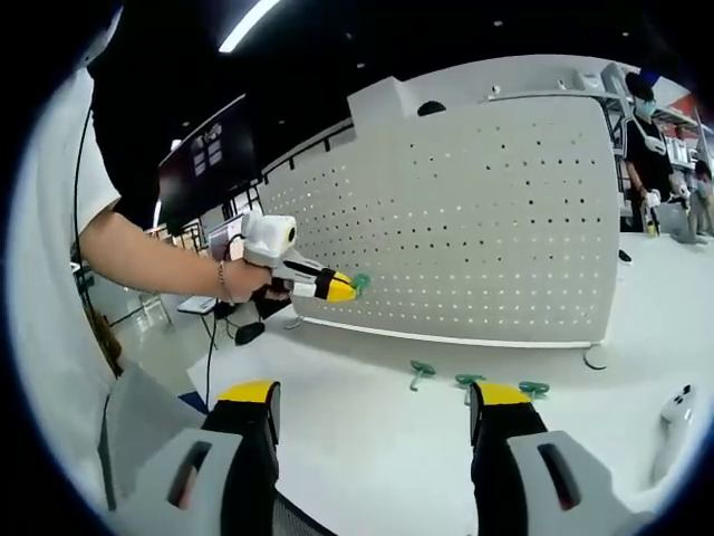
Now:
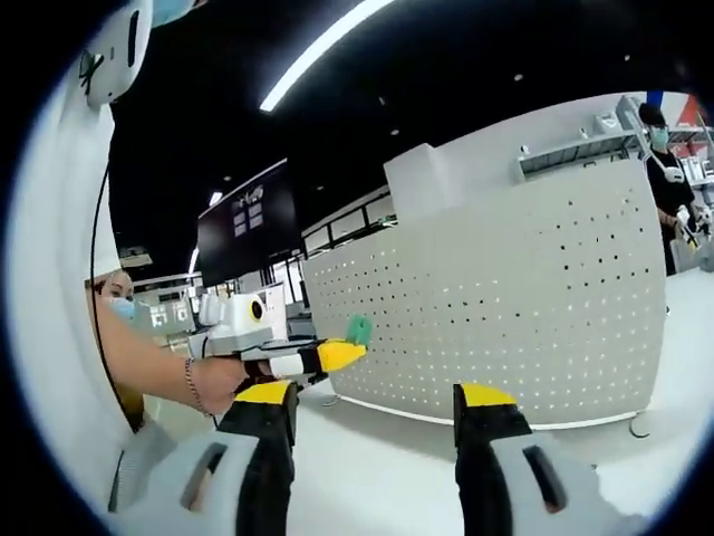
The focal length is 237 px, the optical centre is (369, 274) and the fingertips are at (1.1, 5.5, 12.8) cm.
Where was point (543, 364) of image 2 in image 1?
[505, 291]
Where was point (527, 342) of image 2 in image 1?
[490, 268]
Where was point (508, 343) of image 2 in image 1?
[471, 268]
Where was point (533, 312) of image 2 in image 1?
[497, 240]
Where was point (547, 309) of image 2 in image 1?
[509, 238]
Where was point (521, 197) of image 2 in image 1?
[484, 113]
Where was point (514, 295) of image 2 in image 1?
[478, 222]
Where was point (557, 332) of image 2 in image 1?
[518, 259]
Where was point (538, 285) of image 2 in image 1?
[500, 214]
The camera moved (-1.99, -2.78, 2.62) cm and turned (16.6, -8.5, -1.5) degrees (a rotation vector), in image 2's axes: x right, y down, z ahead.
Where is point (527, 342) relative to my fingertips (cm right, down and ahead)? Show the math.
In image 1: (490, 268)
Lens distortion: too large to triangulate
Depth ≈ 26.4 cm
Right of the camera ≈ 21.7 cm
Down from the camera ≈ 9.4 cm
Offset = (right, down, depth) − fingertips = (21.7, 9.4, 26.4) − (1.1, 5.5, 12.8) = (20.6, 3.9, 13.6) cm
Between the fingers? no
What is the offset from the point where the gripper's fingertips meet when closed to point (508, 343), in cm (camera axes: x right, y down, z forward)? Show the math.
In image 1: (471, 268)
Lens distortion: too large to triangulate
Depth ≈ 28.3 cm
Right of the camera ≈ 19.5 cm
Down from the camera ≈ 9.7 cm
Offset = (right, down, depth) − fingertips = (19.5, 9.7, 28.3) − (1.1, 5.5, 12.8) = (18.4, 4.2, 15.5) cm
Between the fingers? no
